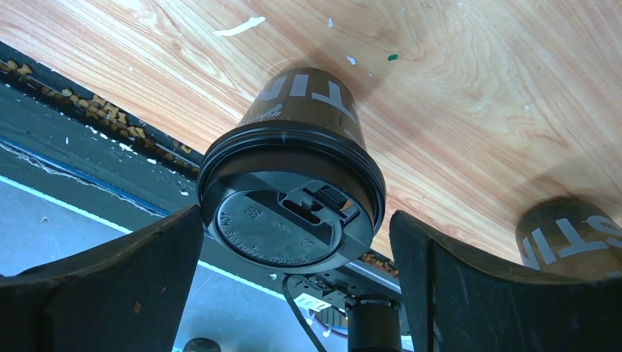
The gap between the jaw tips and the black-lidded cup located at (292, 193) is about 0.027 meters.
